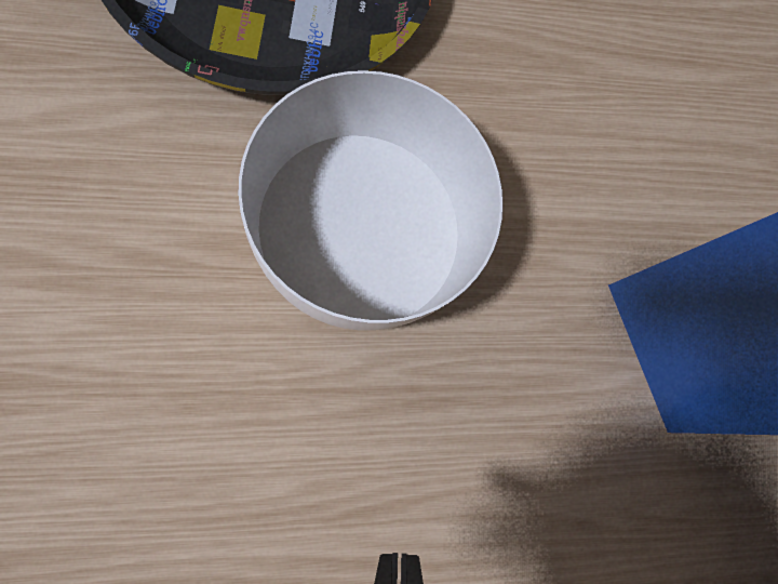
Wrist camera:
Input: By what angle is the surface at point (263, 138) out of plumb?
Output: 2°
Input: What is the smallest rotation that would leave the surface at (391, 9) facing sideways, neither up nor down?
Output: 62°
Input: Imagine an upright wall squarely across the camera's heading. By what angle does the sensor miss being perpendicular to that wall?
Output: 16°
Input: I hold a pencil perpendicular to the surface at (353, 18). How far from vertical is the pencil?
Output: 0°
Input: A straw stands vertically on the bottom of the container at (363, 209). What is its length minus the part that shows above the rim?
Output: 4 centimetres
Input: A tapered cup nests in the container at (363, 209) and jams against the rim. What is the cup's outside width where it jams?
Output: 10 centimetres
